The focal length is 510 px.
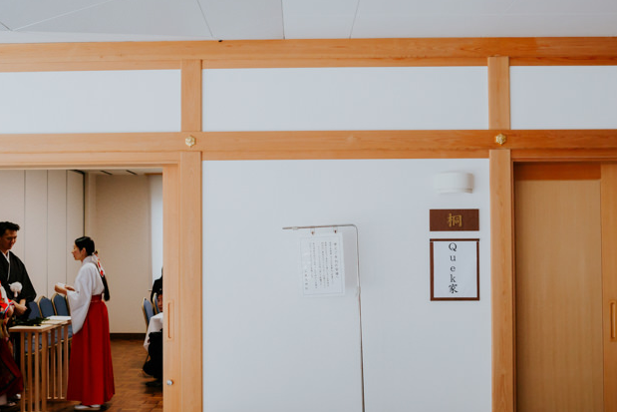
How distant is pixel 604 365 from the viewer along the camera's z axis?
341cm

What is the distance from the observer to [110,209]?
812 centimetres

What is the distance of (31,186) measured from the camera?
630cm

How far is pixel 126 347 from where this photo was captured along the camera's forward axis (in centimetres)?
723

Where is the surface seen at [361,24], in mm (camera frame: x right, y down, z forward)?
(316, -1095, 3175)

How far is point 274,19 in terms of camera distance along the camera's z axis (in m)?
3.06

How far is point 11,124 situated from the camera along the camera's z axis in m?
3.26

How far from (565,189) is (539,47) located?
0.94 m

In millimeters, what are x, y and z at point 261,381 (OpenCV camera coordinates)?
(-299, 1115, 3173)

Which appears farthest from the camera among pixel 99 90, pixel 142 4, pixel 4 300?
pixel 4 300

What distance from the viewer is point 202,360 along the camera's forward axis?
316cm

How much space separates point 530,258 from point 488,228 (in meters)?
0.42

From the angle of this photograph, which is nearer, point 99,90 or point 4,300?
point 99,90

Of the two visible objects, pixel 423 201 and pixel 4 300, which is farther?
pixel 4 300

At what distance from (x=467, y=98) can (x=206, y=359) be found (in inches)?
92.8

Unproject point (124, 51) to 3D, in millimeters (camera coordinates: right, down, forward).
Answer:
(-1181, -984, 3270)

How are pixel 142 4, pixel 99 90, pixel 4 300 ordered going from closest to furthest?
pixel 142 4
pixel 99 90
pixel 4 300

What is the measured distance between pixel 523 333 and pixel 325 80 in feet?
6.93

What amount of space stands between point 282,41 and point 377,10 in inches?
25.4

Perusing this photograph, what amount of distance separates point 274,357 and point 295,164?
1240mm

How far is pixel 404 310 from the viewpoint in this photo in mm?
3244

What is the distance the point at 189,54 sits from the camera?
3.29 meters
